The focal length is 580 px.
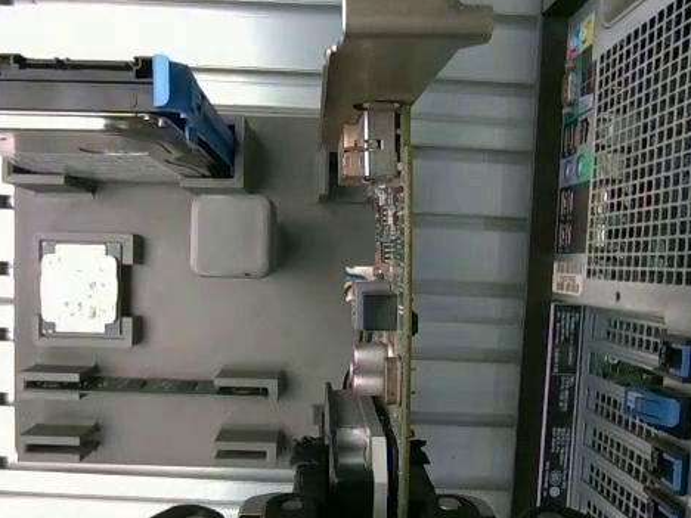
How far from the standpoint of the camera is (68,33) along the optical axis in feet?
1.13

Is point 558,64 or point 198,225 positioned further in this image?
point 558,64

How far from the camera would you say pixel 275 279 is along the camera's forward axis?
0.34 meters

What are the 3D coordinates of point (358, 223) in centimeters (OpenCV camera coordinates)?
(0.7, -2.0, 34.5)

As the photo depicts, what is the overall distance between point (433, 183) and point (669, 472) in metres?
0.20

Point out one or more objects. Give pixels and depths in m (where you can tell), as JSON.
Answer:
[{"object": "gpu", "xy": [397, 298]}, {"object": "memory stick", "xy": [152, 387], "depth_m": 0.322}]

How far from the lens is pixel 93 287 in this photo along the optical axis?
321 mm

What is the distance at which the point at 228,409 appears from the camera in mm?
340

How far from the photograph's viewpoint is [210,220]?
0.20 metres

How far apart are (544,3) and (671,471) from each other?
0.827 ft

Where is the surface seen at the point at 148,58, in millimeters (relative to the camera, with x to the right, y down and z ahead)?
(-65, -66, 193)

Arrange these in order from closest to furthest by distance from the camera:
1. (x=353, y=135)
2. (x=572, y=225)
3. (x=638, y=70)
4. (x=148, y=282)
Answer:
(x=353, y=135), (x=638, y=70), (x=572, y=225), (x=148, y=282)

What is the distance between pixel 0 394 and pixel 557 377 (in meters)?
0.34

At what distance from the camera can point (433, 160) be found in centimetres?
35.1

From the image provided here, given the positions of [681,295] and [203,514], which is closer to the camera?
[203,514]

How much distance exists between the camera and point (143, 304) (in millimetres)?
338

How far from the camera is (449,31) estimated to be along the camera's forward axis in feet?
0.33

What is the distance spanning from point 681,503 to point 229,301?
24.1cm
